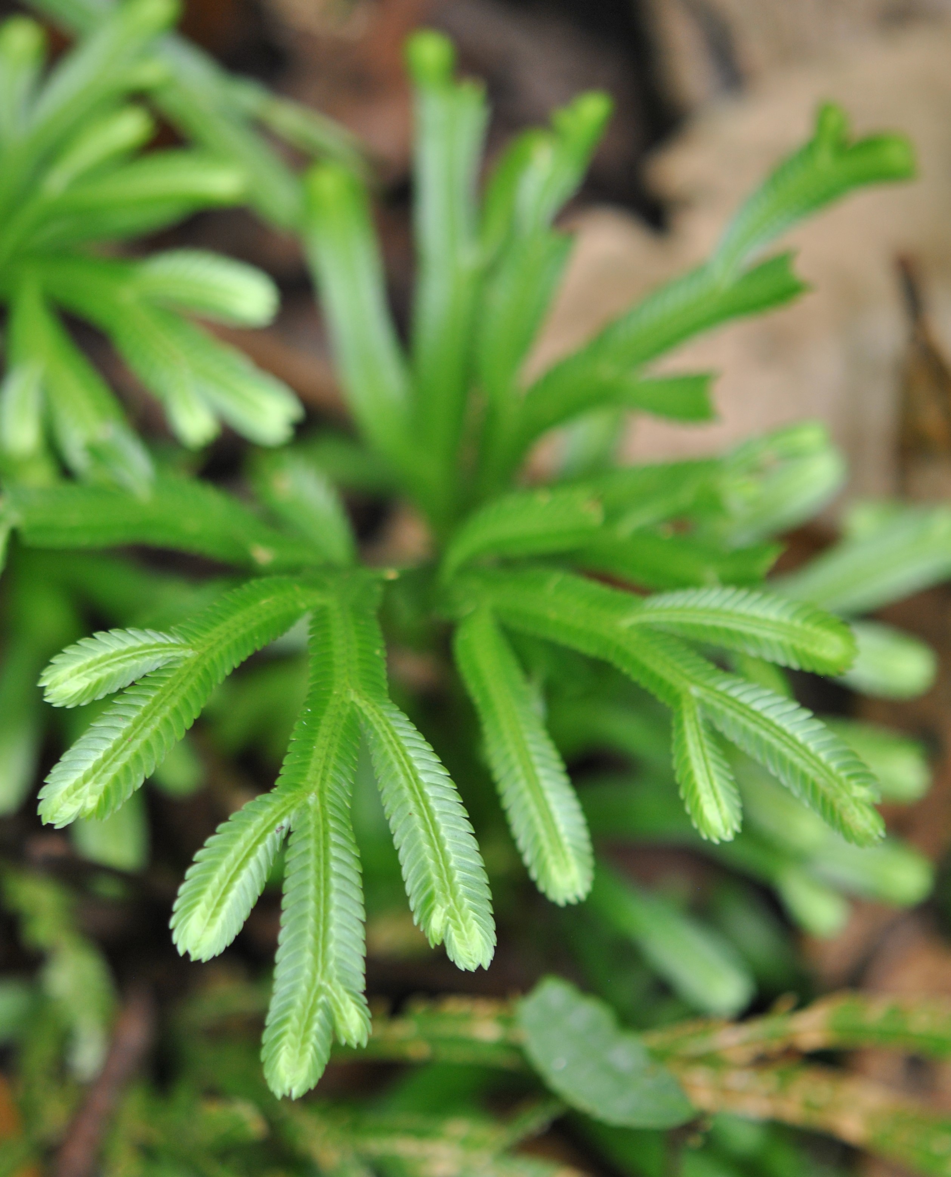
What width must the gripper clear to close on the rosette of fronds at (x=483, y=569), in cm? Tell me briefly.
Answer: 7.7 centimeters wide.
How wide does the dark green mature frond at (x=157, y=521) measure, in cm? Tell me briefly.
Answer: 0.6 centimeters or so.
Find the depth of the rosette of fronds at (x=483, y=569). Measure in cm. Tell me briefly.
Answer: Approximately 14.0 centimeters.
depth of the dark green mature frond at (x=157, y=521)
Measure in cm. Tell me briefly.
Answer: About 13.3 centimeters from the camera.
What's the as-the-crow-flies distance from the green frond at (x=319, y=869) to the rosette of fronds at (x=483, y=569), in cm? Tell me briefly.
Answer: Roughly 3.8 centimeters.
